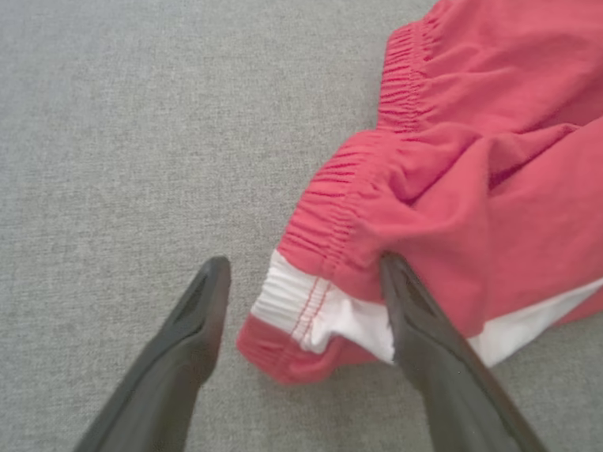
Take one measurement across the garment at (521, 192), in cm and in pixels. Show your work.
Physical size ≈ 15.1 cm
Endpoints: (436, 4), (578, 318)
Apparent size = √((578 − 436)² + (318 − 4)²) = 345 px
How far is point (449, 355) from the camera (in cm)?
7.3
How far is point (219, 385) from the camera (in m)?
0.134
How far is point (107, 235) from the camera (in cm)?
15.3
